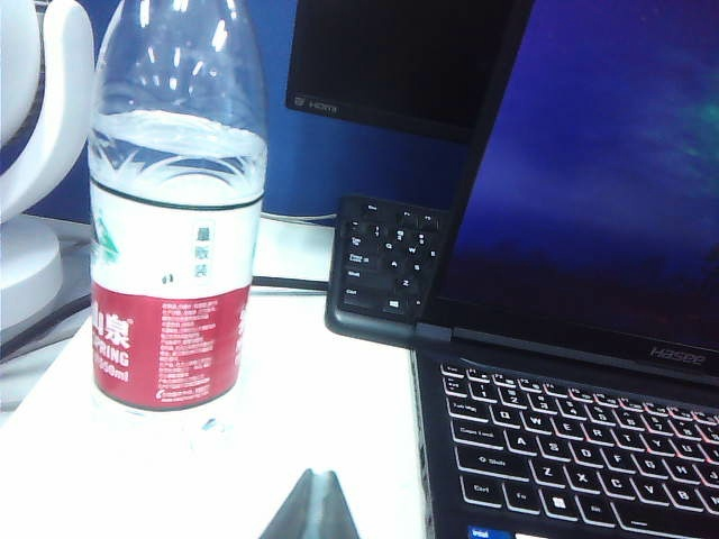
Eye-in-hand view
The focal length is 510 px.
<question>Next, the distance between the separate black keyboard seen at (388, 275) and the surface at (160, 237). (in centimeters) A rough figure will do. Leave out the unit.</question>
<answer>23</answer>
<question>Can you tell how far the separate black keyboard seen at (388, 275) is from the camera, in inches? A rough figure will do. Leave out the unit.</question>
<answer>15</answer>
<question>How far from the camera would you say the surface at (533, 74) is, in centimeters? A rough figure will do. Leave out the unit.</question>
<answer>27</answer>
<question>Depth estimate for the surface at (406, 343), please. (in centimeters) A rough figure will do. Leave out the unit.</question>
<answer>36</answer>
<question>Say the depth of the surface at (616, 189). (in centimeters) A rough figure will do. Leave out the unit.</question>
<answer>29</answer>
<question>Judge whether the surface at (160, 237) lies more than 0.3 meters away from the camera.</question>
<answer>no</answer>
